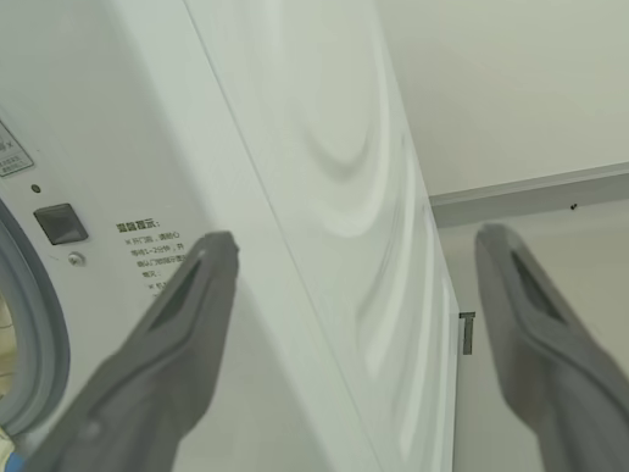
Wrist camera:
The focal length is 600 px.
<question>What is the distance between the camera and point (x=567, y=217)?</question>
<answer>Point (x=567, y=217) sits about 969 mm away.</answer>
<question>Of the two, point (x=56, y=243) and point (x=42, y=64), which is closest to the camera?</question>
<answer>Point (x=42, y=64) is the nearer one.</answer>
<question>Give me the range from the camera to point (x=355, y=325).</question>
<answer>Depth: 443 mm.</answer>
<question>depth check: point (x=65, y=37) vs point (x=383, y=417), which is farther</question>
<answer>Point (x=383, y=417) is deeper.</answer>
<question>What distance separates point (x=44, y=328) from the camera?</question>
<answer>The depth is 386 mm.</answer>
